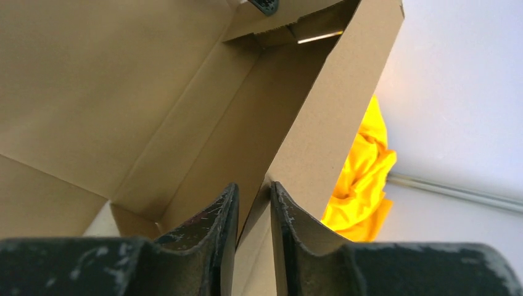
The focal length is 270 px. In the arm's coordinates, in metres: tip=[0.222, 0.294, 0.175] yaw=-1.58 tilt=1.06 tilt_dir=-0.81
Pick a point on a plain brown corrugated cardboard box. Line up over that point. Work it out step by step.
Plain brown corrugated cardboard box: at (169, 98)
Going straight down, the gripper lands at: (120, 148)
Offset right in the picture ≈ 0.051 m
Offset up in the picture ≈ 0.043 m
Picture right, in the arm's axes = (cos(yaw), sin(yaw)) = (cos(-1.58), sin(-1.58)) = (-0.009, -1.000)
Picture up, in the arm's axes = (-sin(yaw), cos(yaw)) = (1.000, -0.009)
Move = offset right × picture right + offset up × picture up = 0.051 × (-0.009, -1.000) + 0.043 × (1.000, -0.009) = (0.043, -0.051) m
Goal = tip + move = (0.222, 0.294) + (0.043, -0.051) = (0.265, 0.243) m
Distance to move = √(0.043² + (-0.051)²) = 0.067 m
Already lined up (within 0.02 m)? 0.067 ≥ 0.02, so no
